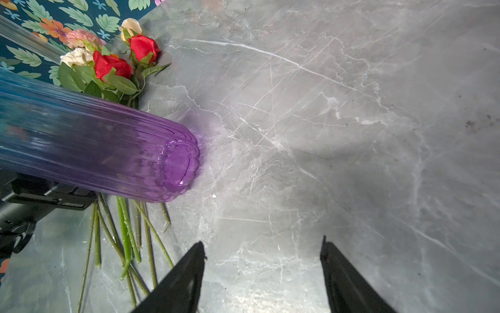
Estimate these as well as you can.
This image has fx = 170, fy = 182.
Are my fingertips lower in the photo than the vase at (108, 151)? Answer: yes
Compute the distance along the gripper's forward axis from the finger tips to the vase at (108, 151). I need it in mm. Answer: 86
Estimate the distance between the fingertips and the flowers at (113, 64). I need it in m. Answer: 0.428
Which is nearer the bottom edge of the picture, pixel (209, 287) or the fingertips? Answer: pixel (209, 287)
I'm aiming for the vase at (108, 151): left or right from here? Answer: left
